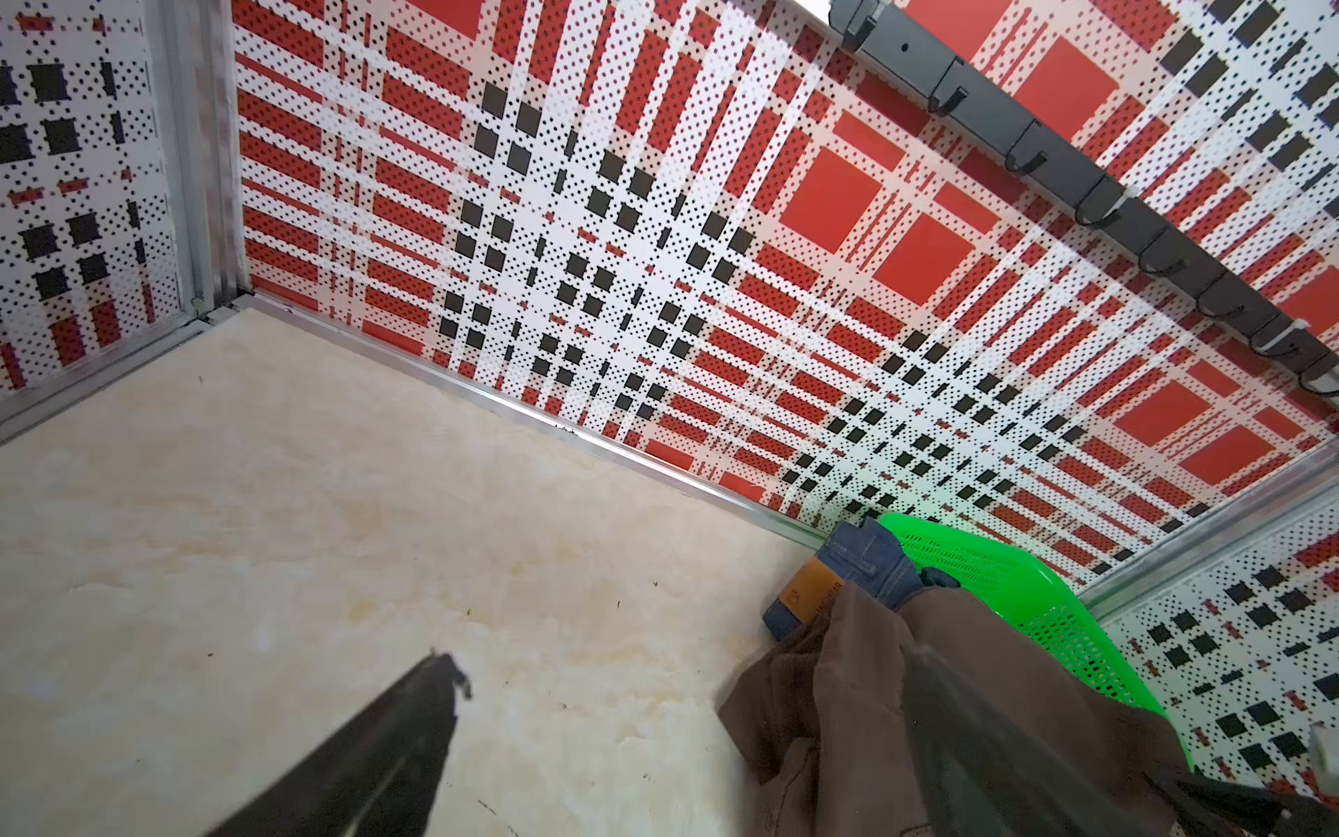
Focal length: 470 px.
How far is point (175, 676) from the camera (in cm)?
27.2
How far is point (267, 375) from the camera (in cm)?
43.2
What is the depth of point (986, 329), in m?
0.516
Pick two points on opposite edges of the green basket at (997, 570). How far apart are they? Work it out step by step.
Actual span ≈ 34.6 cm
Edge pixels: (907, 516), (1135, 671)
Apparent span = sqrt((1135 - 907)^2 + (671 - 516)^2) = 276 px
